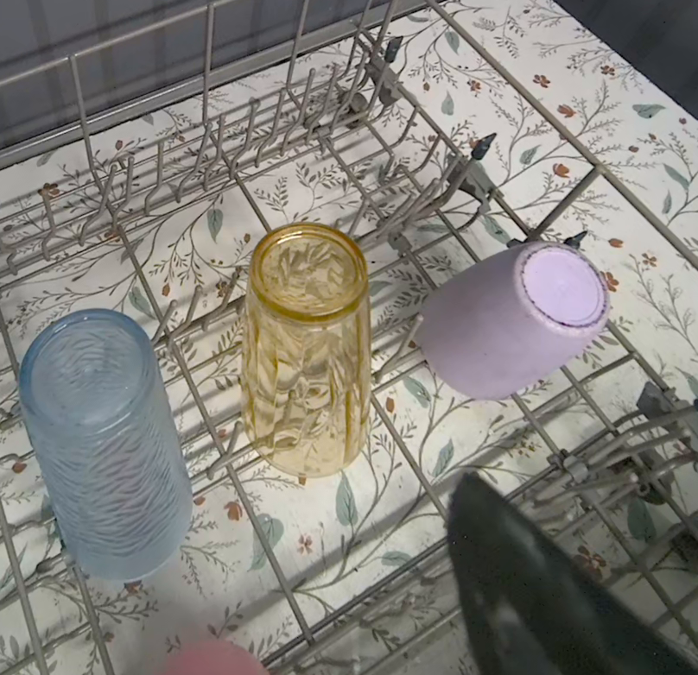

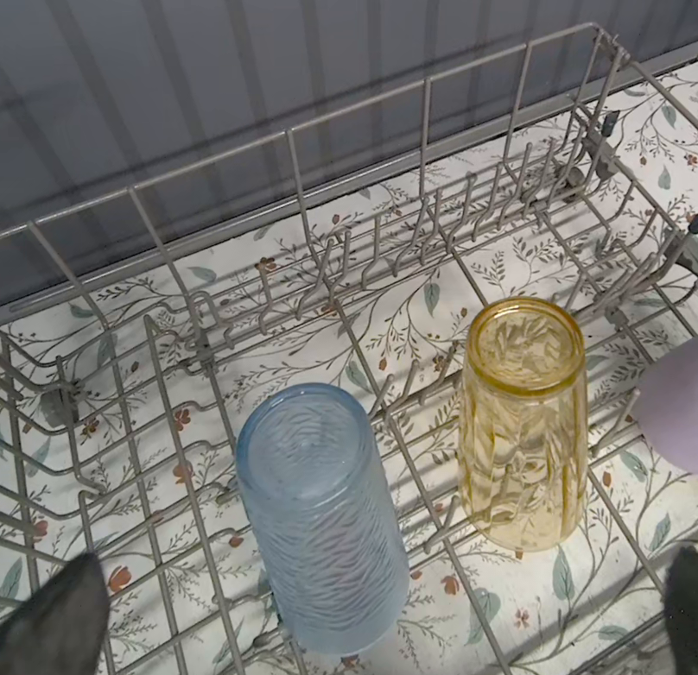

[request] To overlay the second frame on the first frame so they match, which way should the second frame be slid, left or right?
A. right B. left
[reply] B
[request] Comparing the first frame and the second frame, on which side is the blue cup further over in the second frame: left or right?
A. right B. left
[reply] A
